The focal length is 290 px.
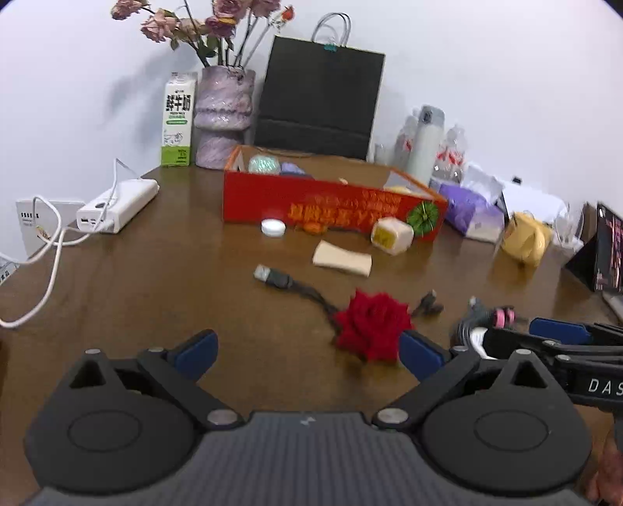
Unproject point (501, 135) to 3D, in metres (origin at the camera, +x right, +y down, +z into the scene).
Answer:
(0.586, -0.383, 0.687)

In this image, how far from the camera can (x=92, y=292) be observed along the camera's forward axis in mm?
207

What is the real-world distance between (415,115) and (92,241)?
0.75 m

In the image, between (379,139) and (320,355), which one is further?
(379,139)

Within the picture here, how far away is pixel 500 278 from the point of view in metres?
0.36

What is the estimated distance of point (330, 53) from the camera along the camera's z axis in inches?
20.11

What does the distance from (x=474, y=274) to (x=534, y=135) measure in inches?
29.39

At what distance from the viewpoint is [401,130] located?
690 millimetres

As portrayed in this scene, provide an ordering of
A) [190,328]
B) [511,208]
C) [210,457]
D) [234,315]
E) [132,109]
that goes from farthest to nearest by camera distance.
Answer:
[511,208] > [132,109] > [234,315] > [190,328] > [210,457]

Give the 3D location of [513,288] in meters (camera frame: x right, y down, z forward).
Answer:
(0.296, 0.040, 0.345)

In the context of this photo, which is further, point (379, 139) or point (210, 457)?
point (379, 139)

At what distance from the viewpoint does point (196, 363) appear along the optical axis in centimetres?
11.1

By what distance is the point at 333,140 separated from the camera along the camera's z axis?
599mm

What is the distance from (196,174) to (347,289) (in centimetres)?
44.8

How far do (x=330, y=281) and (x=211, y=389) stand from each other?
0.16m

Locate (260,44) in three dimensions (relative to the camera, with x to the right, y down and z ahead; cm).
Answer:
(-11.9, -53.0, 56.0)

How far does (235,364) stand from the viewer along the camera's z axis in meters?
0.18

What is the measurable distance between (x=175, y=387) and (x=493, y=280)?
41.2 centimetres

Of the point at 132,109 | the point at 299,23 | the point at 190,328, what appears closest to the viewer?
the point at 190,328

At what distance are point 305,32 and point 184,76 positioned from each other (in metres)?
0.31

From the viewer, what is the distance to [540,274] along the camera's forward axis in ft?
1.36

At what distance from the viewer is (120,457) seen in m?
0.04

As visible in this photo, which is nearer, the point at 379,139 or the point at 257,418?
the point at 257,418
